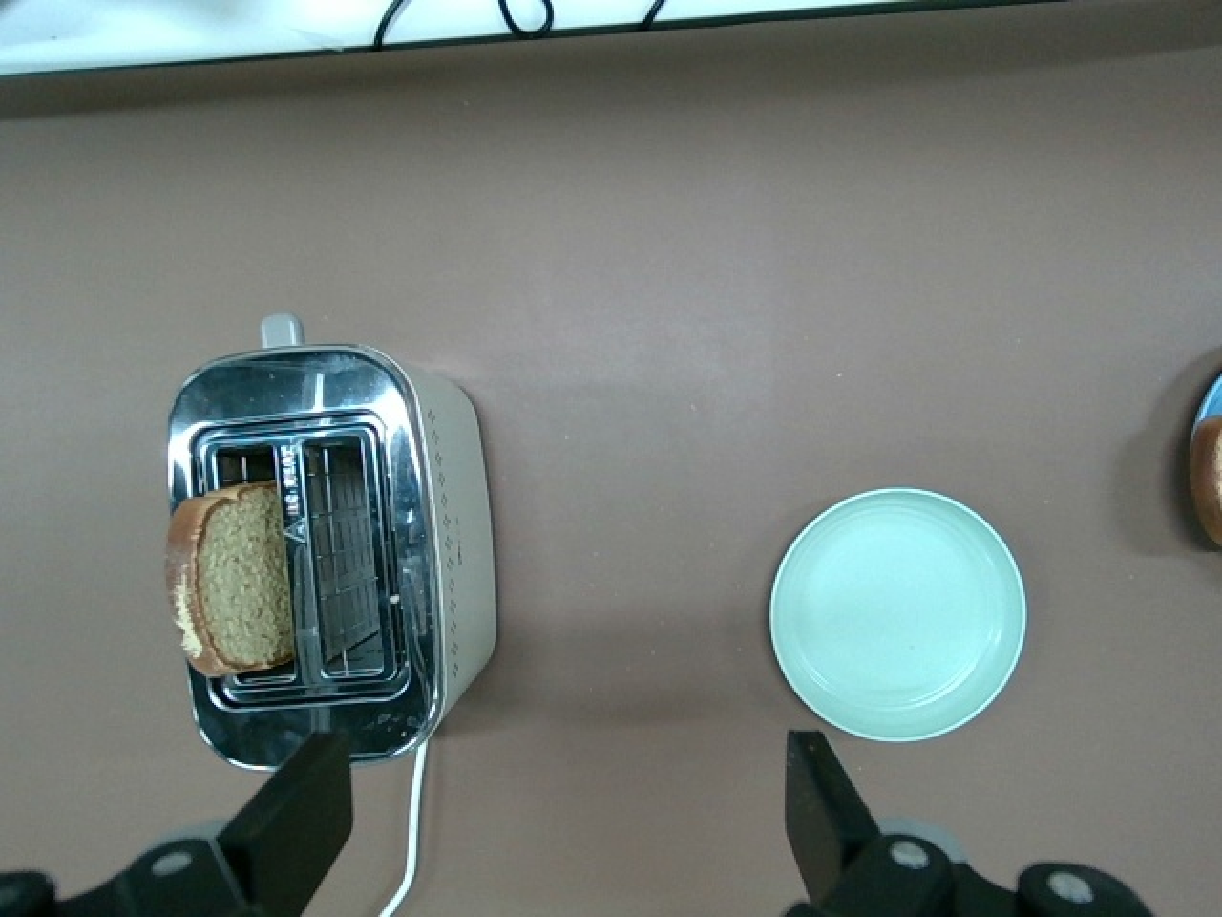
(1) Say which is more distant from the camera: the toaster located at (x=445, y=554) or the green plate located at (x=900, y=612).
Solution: the green plate
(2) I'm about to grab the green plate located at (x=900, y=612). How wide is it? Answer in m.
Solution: 0.201 m
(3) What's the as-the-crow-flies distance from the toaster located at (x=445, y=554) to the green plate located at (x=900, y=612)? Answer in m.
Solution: 0.365 m
